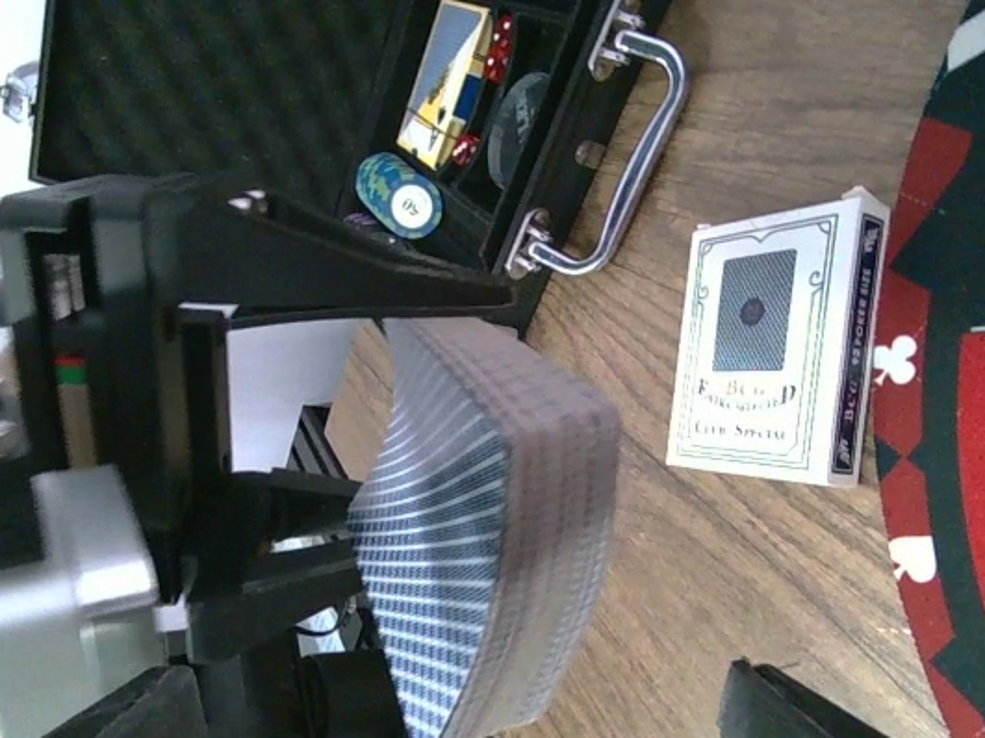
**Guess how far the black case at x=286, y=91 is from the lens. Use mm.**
488 millimetres

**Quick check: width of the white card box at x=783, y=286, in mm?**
65 millimetres

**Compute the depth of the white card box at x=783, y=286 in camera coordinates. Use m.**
0.237 metres

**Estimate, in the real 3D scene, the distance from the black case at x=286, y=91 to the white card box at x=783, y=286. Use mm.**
383 millimetres

